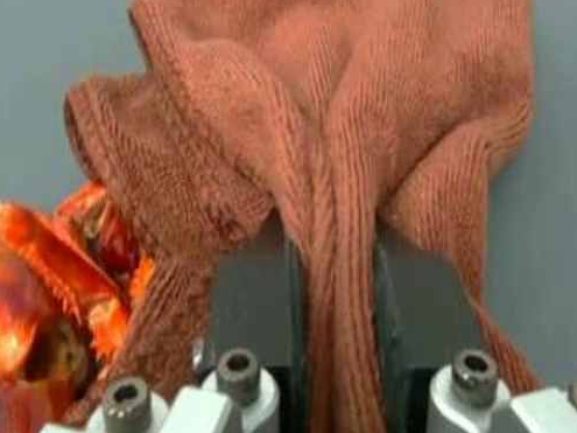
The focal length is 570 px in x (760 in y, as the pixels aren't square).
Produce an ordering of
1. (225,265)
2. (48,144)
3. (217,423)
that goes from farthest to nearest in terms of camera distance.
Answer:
(48,144) → (225,265) → (217,423)

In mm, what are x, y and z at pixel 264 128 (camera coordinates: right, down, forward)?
(-6, -16, 136)

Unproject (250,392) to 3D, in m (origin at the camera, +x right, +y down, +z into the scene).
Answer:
(-0.006, 0.019, 0.082)

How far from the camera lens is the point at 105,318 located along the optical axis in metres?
0.14

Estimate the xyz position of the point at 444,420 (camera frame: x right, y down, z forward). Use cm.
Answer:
(2.3, 2.2, 8.2)

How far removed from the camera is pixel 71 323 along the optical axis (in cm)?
13.8

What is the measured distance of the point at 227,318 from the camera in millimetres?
96

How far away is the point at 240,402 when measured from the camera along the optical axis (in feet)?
0.27

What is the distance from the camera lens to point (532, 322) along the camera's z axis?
17.2cm

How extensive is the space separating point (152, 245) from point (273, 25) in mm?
65

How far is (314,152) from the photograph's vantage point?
13.2 cm

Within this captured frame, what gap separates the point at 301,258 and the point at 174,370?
0.03 m

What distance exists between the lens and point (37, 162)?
0.705ft

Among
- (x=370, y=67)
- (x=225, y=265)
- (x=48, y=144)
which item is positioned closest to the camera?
(x=225, y=265)

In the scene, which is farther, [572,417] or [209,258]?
[209,258]

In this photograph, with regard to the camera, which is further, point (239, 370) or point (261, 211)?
point (261, 211)

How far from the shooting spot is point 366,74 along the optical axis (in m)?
0.15

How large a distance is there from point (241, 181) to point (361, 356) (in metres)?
0.05

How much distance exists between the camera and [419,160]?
0.478 ft

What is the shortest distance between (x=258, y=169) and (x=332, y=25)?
0.05 m

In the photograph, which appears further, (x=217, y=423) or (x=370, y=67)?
(x=370, y=67)
